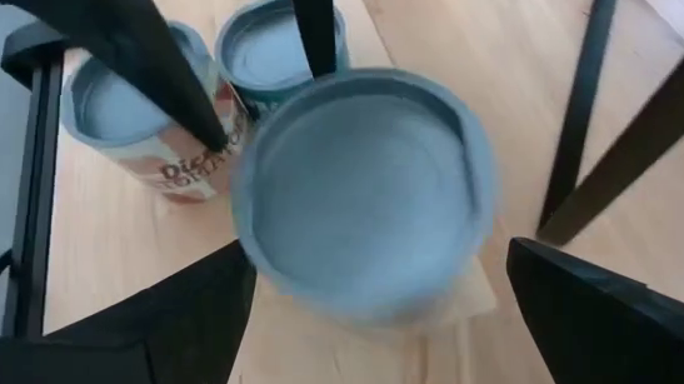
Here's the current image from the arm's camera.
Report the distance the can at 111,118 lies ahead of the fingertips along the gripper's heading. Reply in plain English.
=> 69 mm from the fingertips.
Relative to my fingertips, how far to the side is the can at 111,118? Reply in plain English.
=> For the can at 111,118: 109 mm to the left.
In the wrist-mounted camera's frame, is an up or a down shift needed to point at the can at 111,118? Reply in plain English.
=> It has to go up to point at the can at 111,118.
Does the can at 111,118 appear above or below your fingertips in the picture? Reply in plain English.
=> The can at 111,118 appears above the fingertips in the picture.
